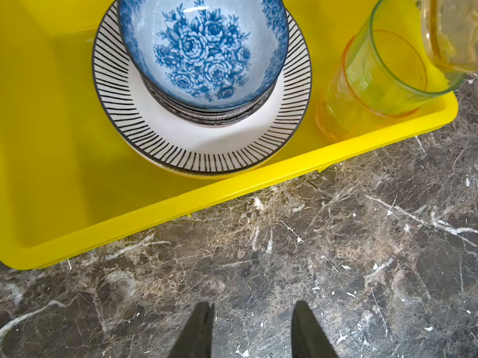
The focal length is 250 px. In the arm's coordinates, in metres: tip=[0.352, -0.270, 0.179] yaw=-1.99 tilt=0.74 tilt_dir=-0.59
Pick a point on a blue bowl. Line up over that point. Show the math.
Blue bowl: pixel (203, 25)
Going straight down, the gripper lands at: (224, 273)
Gap right in the image ≈ -0.028 m
Gap up in the image ≈ 0.200 m
Image right, in the arm's axes = (cos(yaw), sin(yaw)) = (cos(-1.99), sin(-1.99)) = (-0.407, -0.913)
Image up, in the arm's axes = (-sin(yaw), cos(yaw)) = (0.913, -0.407)
Move = gap right × image right + gap up × image up = -0.028 × (-0.407, -0.913) + 0.200 × (0.913, -0.407) = (0.194, -0.056) m
Goal = tip + move = (0.352, -0.270) + (0.194, -0.056) = (0.546, -0.326) m
Length of the move = √(0.194² + (-0.056)²) = 0.202 m
Lined up already (within 0.02 m)? 0.202 ≥ 0.02, so no
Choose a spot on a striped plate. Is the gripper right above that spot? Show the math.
Striped plate: pixel (189, 147)
Going straight down, the gripper lands at: (224, 273)
Gap right in the image ≈ -0.038 m
Gap up in the image ≈ 0.110 m
Image right, in the arm's axes = (cos(yaw), sin(yaw)) = (cos(-1.99), sin(-1.99)) = (-0.407, -0.913)
Image up, in the arm's axes = (-sin(yaw), cos(yaw)) = (0.913, -0.407)
Move = gap right × image right + gap up × image up = -0.038 × (-0.407, -0.913) + 0.110 × (0.913, -0.407) = (0.116, -0.010) m
Goal = tip + move = (0.352, -0.270) + (0.116, -0.010) = (0.468, -0.280) m
Length of the move = √(0.116² + (-0.010)²) = 0.116 m
Lined up (within 0.02 m)? 0.116 ≥ 0.02, so no
